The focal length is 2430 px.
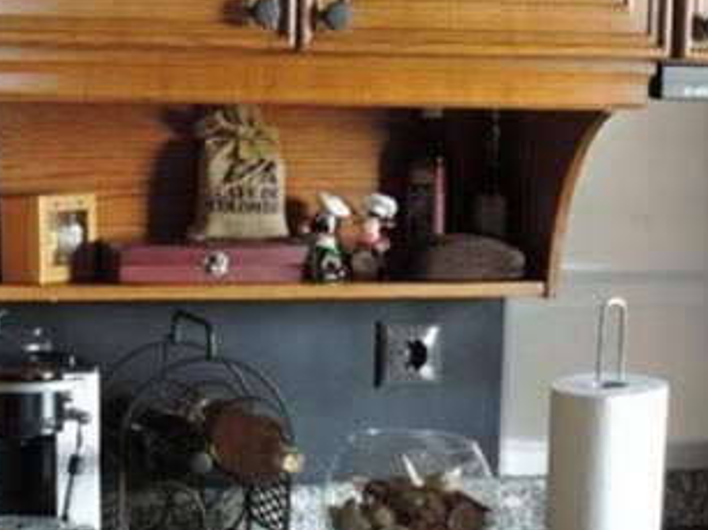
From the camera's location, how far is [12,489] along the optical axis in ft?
9.33

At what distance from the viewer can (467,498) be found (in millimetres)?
2961

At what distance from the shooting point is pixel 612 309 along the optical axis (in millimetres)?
3394

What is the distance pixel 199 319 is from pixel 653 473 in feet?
2.01

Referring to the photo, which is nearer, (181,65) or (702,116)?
(181,65)

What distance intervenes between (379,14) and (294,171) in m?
0.38

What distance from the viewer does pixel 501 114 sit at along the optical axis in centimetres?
326

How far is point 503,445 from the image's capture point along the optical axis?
11.0 feet

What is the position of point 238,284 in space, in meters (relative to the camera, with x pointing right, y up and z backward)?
(-0.14, -0.02, -3.00)

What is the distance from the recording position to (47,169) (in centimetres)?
307

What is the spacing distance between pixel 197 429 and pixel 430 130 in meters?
0.53

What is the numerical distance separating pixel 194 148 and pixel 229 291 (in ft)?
0.81

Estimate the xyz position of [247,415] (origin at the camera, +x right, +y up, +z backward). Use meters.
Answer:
(-0.13, -0.18, -2.97)

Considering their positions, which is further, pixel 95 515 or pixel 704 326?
pixel 704 326

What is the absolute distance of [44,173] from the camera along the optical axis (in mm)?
3066

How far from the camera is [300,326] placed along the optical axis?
127 inches

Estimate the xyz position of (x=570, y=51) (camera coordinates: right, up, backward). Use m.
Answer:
(0.26, 0.26, -2.97)

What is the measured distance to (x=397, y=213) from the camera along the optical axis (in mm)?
3229

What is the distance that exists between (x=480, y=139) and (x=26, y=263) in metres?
0.67

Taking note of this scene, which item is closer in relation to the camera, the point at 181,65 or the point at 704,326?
the point at 181,65

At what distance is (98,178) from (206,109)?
167mm
